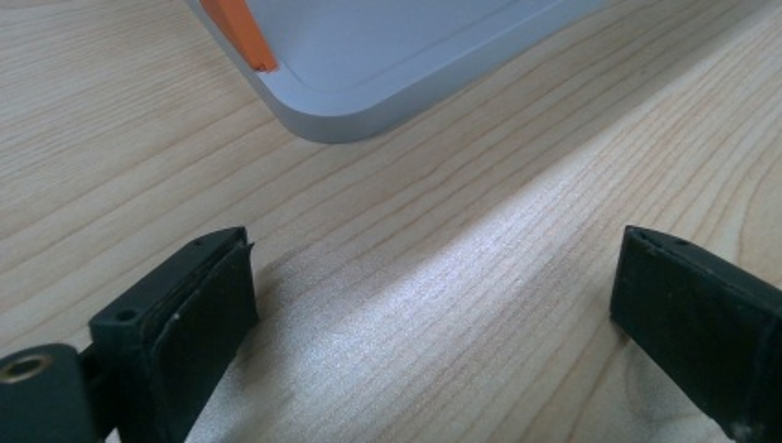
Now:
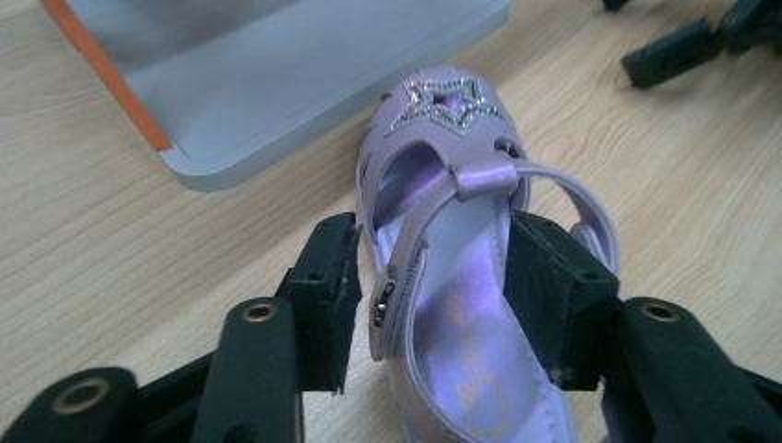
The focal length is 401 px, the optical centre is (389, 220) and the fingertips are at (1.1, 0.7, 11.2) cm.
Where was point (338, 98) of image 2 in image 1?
[528, 10]
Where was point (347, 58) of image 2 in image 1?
out of view
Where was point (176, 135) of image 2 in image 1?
[278, 48]
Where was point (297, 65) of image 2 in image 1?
out of view
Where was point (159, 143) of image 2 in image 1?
[259, 59]
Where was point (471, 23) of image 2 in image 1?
out of view
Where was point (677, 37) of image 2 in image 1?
out of view
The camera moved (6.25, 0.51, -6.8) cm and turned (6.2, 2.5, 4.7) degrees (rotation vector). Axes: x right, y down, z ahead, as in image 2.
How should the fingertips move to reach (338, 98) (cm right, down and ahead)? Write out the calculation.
Match in image 1: (528, 10)
Lens distortion: small
Without the rotation = (528, 10) rotated by (-6.2, -2.5, -4.7) degrees = (488, 56)
Disparity in x = 488 - 338 = 150 px
Pixels from centre = 488 - 389 = 99 px
Depth = (focal length × move right - pixels from centre × move ahead) / disparity = (401 × 6.25 - 99 × (-6.8)) / 150 = (2506.25 - (-673.2)) / 150 = 3179.45 / 150 = 21.2 cm
Right of the camera = (x - centre x) × depth / focal length = (338 - 389) × 21.2 / 401 = -2.7 cm
Down from the camera = (y - centre y) × depth / focal length = (98 - 220) × 21.2 / 401 = -6.4 cm
Offset = (right, down, depth) - fingertips = (-2.7, -6.4, 21.2) - (1.1, 0.7, 11.2) = (-3.8, -7.1, 10.0) cm
Between the fingers? no
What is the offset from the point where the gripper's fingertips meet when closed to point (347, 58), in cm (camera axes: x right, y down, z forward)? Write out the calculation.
Match in image 1: out of view, so can't triangulate
Estimated depth ≈ 23.4 cm
Right of the camera = (x - centre x) × depth / focal length = (347 - 389) × 23.4 / 401 = -2.5 cm
Down from the camera = (y - centre y) × depth / focal length = (58 - 220) × 23.4 / 401 = -9.5 cm
Offset = (right, down, depth) - fingertips = (-2.5, -9.5, 23.4) - (1.1, 0.7, 11.2) = (-3.6, -10.2, 12.2) cm
Between the fingers? no
